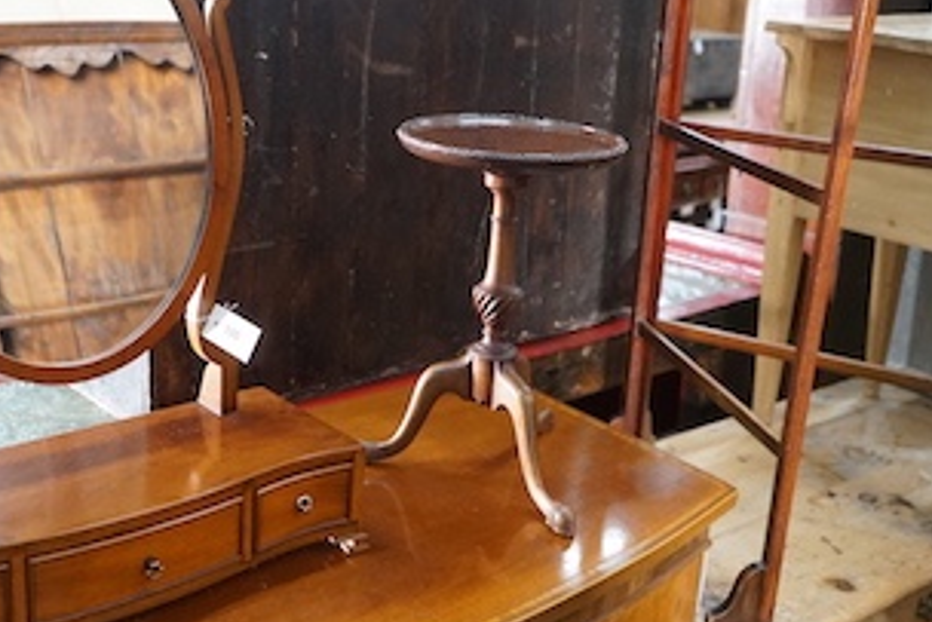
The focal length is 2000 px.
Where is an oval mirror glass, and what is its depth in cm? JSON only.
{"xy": [35, 133], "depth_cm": 201.2}
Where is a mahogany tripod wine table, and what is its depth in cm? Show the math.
Pixel: (498, 286)
Opposite edges: (507, 114), (550, 528)
Size in the image = sqrt((550 - 507)**2 + (528 - 114)**2) = 416 px
True size ~ 45.2 cm
Depth = focal length * true size / size in the image = 2000 * 45.2 / 416 = 217.3 cm
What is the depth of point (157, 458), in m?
1.992
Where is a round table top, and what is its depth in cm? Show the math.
Pixel: (507, 142)
Opposite edges: (400, 136), (626, 148)
Size in the image = sqrt((626 - 400)**2 + (148 - 136)**2) = 226 px
True size ~ 24.5 cm
Depth = focal length * true size / size in the image = 2000 * 24.5 / 226 = 216.8 cm
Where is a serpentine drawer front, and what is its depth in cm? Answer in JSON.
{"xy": [53, 537], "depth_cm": 182.2}
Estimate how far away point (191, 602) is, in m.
1.940
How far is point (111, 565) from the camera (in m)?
1.863
